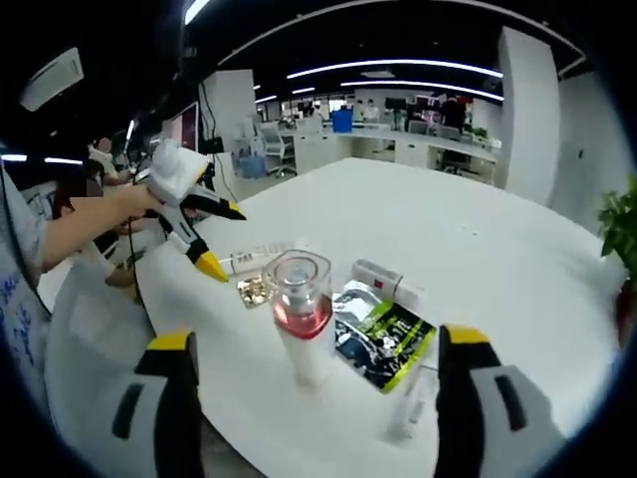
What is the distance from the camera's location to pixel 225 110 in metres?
3.53

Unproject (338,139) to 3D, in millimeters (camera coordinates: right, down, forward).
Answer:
(290, -1271, 2512)

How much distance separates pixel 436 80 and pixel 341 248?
18.313 ft

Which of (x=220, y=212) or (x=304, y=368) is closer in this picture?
(x=304, y=368)

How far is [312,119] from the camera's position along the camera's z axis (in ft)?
8.94

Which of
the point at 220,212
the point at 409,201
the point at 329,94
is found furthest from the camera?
the point at 329,94

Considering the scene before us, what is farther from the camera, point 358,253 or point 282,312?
point 358,253

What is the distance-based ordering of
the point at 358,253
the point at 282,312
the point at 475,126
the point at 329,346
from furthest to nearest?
the point at 475,126, the point at 358,253, the point at 329,346, the point at 282,312

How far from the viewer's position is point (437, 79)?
328.5cm

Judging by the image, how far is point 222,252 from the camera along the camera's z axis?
1.418 ft

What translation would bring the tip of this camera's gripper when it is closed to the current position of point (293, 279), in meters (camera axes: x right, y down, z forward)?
(-0.026, -0.030, -0.002)

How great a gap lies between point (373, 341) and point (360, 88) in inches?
233.03

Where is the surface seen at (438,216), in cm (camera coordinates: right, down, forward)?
(32.7, -5.6, 49.3)

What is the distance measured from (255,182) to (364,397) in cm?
335.8

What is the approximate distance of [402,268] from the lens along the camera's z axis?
347 millimetres

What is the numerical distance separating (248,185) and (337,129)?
1.60 metres

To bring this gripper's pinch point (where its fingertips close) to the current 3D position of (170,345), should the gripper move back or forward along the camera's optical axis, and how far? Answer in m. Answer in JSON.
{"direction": "back", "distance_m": 0.055}

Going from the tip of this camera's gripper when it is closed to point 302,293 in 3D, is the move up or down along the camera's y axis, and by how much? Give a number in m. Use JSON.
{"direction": "up", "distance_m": 0.021}

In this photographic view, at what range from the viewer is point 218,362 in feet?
0.71

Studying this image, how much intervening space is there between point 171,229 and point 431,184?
32.36 inches

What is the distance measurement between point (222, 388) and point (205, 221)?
0.51m

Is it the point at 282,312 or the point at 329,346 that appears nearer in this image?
the point at 282,312

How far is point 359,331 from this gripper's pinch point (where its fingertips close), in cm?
14.5

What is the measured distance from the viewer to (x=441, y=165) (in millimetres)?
2654

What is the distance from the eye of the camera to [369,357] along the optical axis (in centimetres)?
21.7

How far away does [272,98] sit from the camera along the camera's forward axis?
4.88m

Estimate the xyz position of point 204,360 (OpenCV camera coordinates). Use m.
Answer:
(-0.152, 0.168, 0.218)
